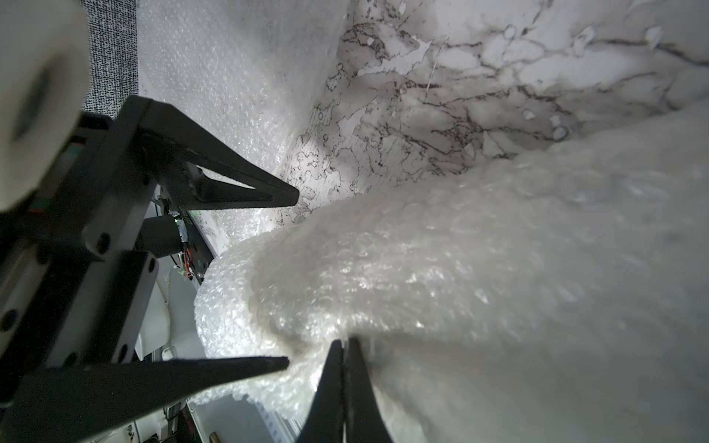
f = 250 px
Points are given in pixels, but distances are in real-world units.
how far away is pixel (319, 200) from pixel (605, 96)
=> 16.5 centimeters
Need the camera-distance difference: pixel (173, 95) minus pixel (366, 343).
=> 25.2 centimeters
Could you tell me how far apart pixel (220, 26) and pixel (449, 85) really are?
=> 24.7 centimeters
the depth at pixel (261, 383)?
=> 11.9 centimeters
